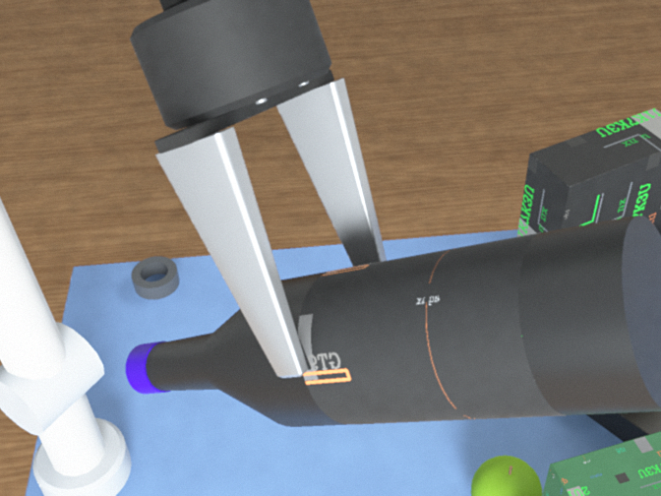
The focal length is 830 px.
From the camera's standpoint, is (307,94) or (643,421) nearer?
(307,94)

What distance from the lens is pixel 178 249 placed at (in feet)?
7.930

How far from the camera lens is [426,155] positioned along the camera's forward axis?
2.702 m

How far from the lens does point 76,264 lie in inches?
94.04

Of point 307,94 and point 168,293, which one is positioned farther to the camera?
point 168,293

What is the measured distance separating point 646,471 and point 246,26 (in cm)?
38.7

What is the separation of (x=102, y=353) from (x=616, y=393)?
2.271ft

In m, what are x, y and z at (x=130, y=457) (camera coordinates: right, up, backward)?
(-0.190, -0.199, -0.796)

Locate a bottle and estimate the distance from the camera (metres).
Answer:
[459, 336], 0.331 metres

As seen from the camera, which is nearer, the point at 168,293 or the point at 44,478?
the point at 44,478

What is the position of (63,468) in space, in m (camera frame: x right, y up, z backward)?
(-0.237, -0.196, -0.744)

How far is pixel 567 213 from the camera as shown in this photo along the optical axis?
764 millimetres

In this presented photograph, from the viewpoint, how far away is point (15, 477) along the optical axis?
6.172 feet

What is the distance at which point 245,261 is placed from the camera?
1.169 feet

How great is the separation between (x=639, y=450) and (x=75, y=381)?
0.432 metres

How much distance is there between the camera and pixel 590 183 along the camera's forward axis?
2.469 feet

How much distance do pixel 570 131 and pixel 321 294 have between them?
8.354 ft

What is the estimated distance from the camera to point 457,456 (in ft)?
2.586
